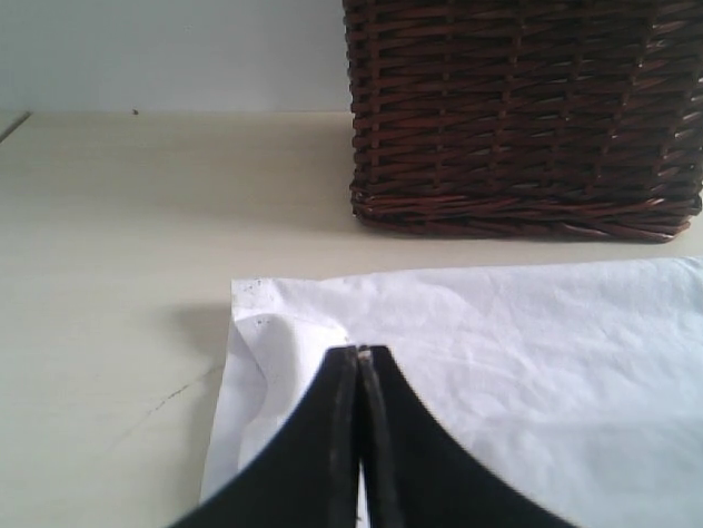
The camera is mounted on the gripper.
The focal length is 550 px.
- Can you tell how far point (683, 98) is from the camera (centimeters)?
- 37.3 centimeters from the camera.
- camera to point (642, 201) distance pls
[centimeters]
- About 42.8 centimeters from the camera.
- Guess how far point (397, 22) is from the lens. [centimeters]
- About 35.1 centimeters.
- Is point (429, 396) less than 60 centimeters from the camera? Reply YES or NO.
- YES
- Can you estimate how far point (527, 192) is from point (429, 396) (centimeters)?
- Somewhere around 19.4 centimeters.
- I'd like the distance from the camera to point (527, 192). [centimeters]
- That's 42.7 centimeters.
